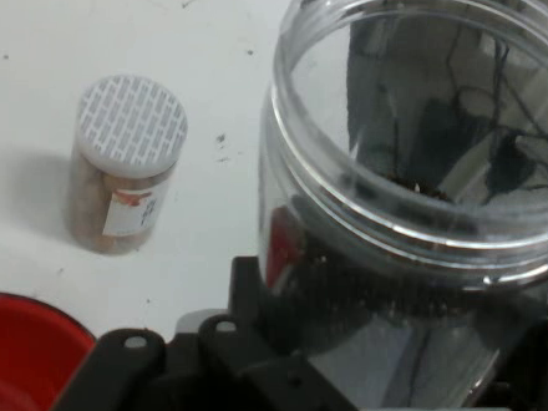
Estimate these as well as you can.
the point at x=24, y=212 camera distance (mm) = 515
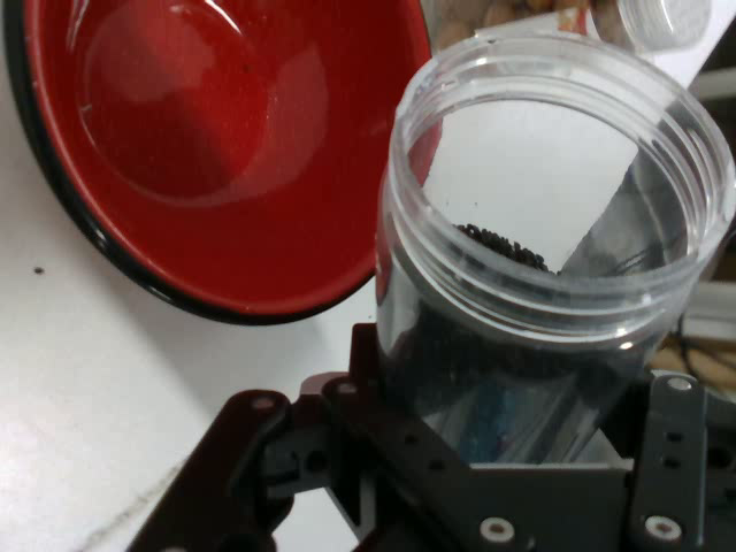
the point at x=8, y=173 camera distance (mm) = 225
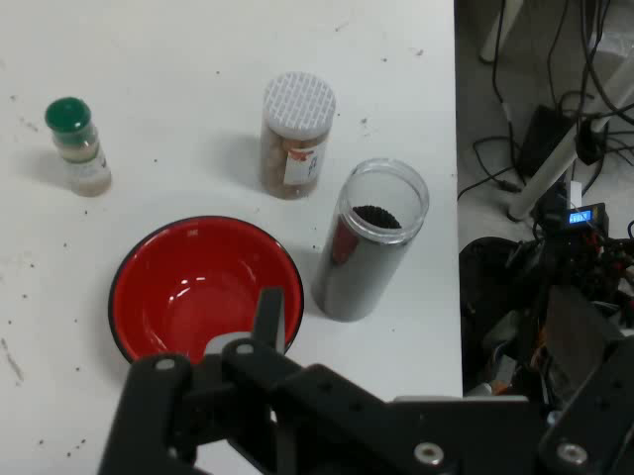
the point at x=180, y=91 camera distance (mm) = 664
